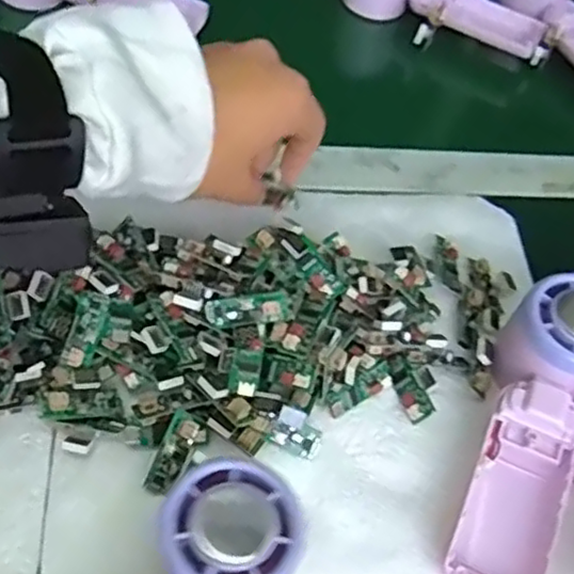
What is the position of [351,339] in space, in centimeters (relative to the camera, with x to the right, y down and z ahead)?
(3.3, 2.7, 35.8)

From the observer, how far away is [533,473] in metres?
0.330

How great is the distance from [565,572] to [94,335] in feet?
0.823

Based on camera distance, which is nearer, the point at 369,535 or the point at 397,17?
the point at 369,535

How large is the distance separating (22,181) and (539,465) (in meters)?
0.261

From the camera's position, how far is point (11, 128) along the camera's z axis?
0.239 metres

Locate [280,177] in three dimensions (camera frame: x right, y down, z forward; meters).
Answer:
(-0.004, -0.062, 0.405)

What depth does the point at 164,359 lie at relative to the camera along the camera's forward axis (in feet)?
1.125

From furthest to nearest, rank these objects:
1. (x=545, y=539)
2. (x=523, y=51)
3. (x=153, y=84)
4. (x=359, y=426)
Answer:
(x=523, y=51) → (x=359, y=426) → (x=545, y=539) → (x=153, y=84)

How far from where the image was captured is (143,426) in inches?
12.56

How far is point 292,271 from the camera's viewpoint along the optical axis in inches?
14.61

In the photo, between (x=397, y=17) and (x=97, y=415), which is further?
(x=397, y=17)

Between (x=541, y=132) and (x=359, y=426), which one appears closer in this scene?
(x=359, y=426)

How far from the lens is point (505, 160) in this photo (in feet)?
1.674

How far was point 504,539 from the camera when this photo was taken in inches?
12.22

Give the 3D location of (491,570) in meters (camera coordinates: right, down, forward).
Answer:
(0.089, 0.124, 0.301)

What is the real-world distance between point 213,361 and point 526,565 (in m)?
0.171

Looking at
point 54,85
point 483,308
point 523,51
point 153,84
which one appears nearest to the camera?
point 54,85

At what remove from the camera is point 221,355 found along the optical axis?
346 millimetres

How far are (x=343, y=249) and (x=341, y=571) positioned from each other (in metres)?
0.172

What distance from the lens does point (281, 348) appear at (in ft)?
1.119

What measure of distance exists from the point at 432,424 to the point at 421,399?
1.4 centimetres

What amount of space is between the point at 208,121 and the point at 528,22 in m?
0.397
